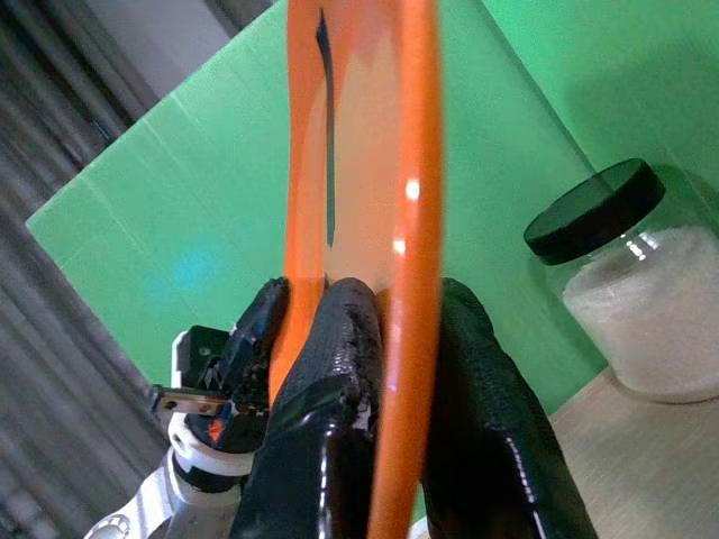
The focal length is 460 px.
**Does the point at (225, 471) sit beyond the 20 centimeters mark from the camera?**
Yes.

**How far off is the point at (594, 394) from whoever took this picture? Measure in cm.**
Depth: 41 centimeters.

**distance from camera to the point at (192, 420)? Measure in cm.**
The camera is 28 centimeters from the point at (192, 420).

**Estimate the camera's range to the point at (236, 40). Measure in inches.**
18 inches or so.

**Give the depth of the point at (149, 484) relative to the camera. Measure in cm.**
Its depth is about 31 centimeters.

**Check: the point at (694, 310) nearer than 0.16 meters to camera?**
No.

